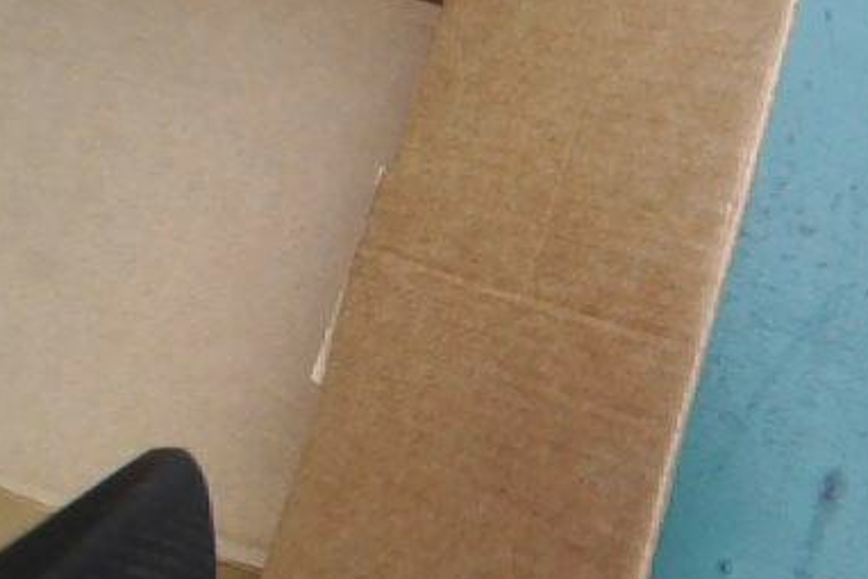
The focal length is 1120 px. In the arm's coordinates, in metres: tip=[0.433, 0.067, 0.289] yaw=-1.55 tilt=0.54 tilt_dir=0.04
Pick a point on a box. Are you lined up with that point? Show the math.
Box: at (196, 1)
Spot straight below the gripper: (577, 467)
Error right in the picture ≈ -0.123 m
Error up in the picture ≈ 0.142 m
Picture right, in the arm's axes = (cos(yaw), sin(yaw)) = (cos(-1.55), sin(-1.55)) = (0.021, -1.000)
Picture up, in the arm's axes = (-sin(yaw), cos(yaw)) = (1.000, 0.021)
Move = error right × picture right + error up × picture up = -0.123 × (0.021, -1.000) + 0.142 × (1.000, 0.021) = (0.139, 0.126) m
New position = tip + move = (0.433, 0.067) + (0.139, 0.126) = (0.572, 0.193) m
Length of the move = √(0.139² + 0.126²) = 0.188 m
Lined up (within 0.02 m)? 0.188 ≥ 0.02, so no
